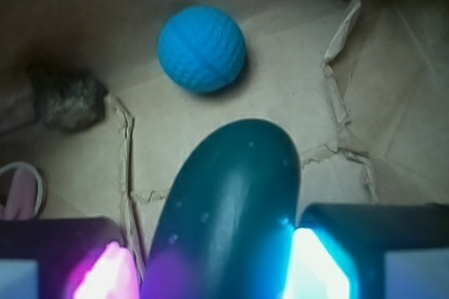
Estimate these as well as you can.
For my lab report, what is the width of the blue ball in inches? 1.6 inches.
Quick one: depth of the blue ball in inches? 5.9 inches.
